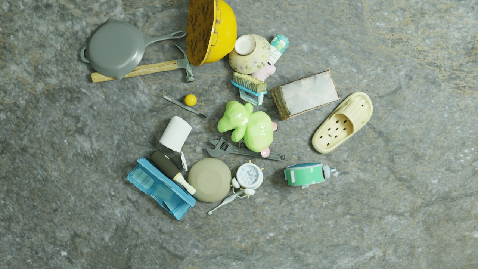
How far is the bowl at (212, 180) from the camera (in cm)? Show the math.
Opposite edges: (209, 157), (209, 202)
Real span ≈ 14.8 cm
Span in the image = 202 - 157 = 45 px
Focal length ≈ 340 px
Distance from the camera = focal length · real span / span in the image = 340 · 14.8 / 45 = 111.8 cm
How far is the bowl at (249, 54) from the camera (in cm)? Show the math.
Opposite edges: (229, 54), (270, 54)
Real span ≈ 13.5 cm
Span in the image = 270 - 229 = 41 px
Distance from the camera = focal length · real span / span in the image = 340 · 13.5 / 41 = 112.0 cm
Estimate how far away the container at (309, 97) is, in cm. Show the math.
Opposite edges: (275, 104), (334, 83)
Real span ≈ 20.7 cm
Span in the image = √((334 - 275)² + (104 - 83)²) = 63 px
Distance from the camera = focal length · real span / span in the image = 340 · 20.7 / 63 = 111.7 cm
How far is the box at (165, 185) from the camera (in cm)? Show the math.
Opposite edges: (134, 167), (188, 211)
Real span ≈ 22.2 cm
Span in the image = √((188 - 134)² + (211 - 167)²) = 70 px
Distance from the camera = focal length · real span / span in the image = 340 · 22.2 / 70 = 107.8 cm
